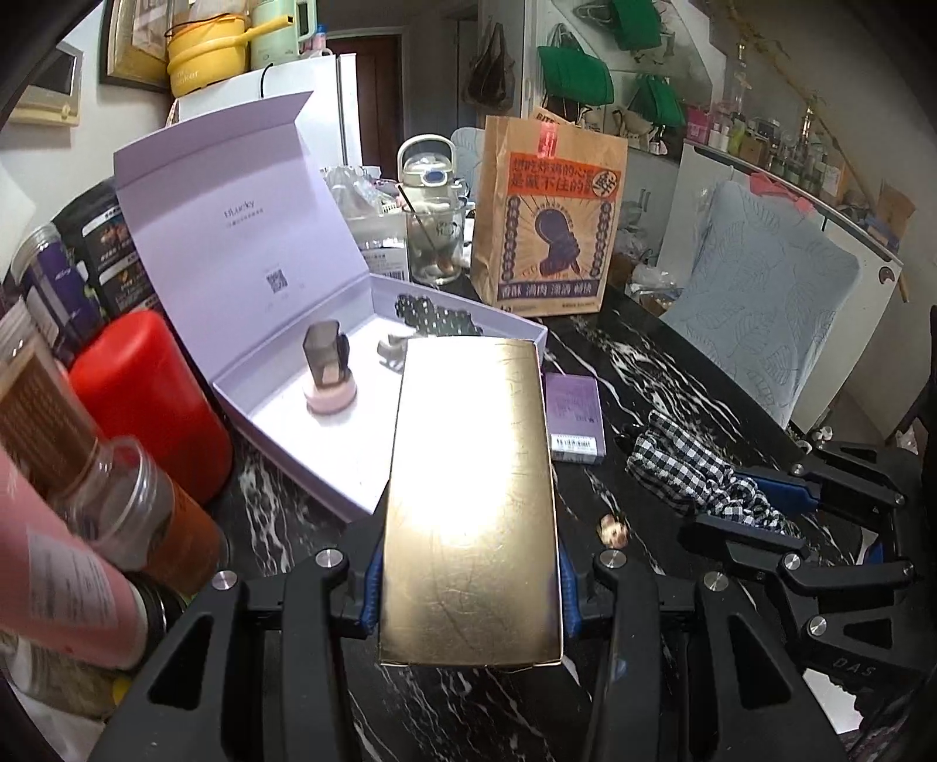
(1) How broad is the gold box near (469, 591)? Answer in cm. Format: JSON
Solution: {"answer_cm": 4.3}
(2) closer to camera: the lilac box near (245, 244) or the gold box near (469, 591)? Format: JSON
Solution: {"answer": "gold box"}
(3) Work out how far the gold box near (469, 591) is from the small purple box near (574, 411). Answer in cm. Format: JSON
Solution: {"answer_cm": 24.8}
